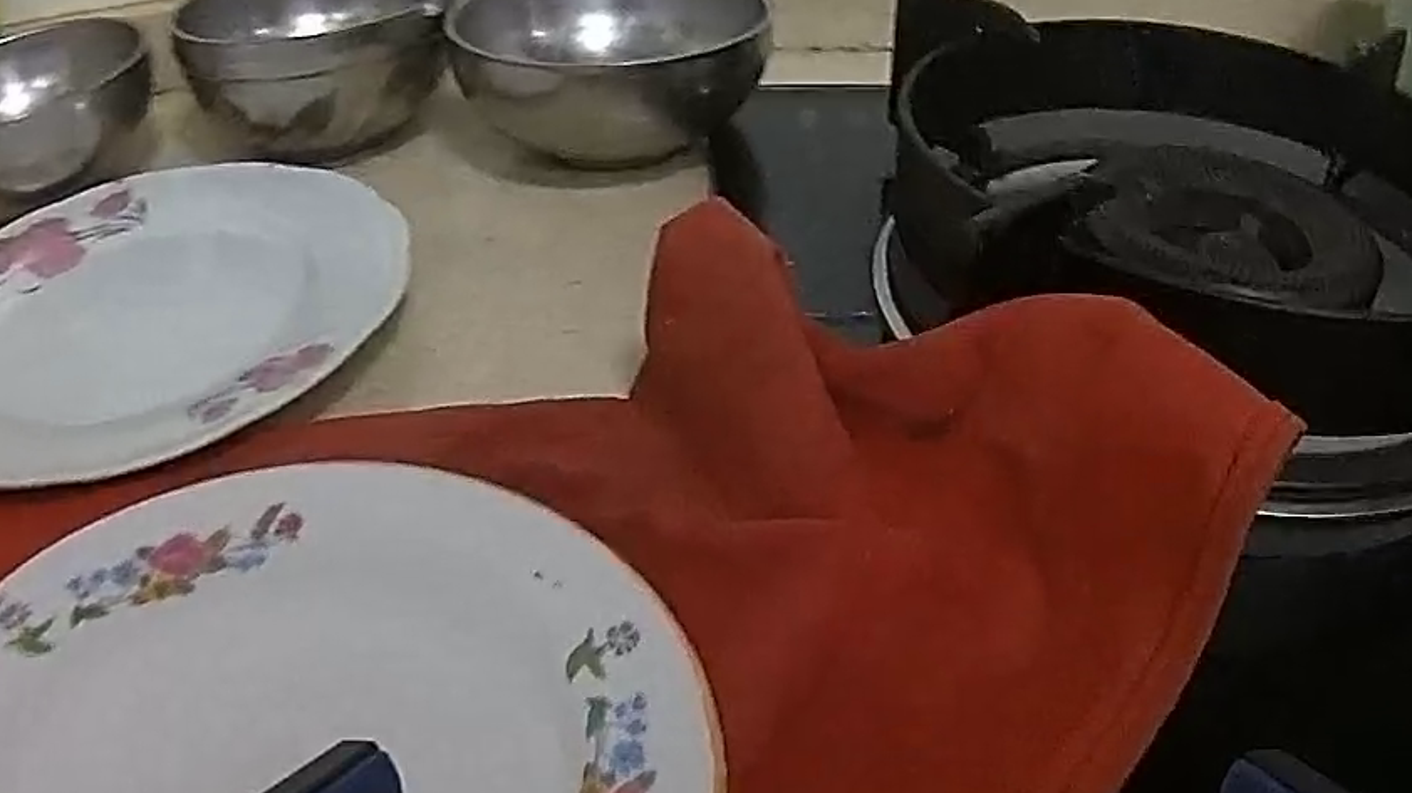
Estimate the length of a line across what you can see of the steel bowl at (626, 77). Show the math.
True span ≈ 10.6 cm
Opposite edges: (453, 66), (763, 66)
Apparent span = 763 - 453 = 310 px
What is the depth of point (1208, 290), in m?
0.27
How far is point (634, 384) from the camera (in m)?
0.32
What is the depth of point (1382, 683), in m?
0.25
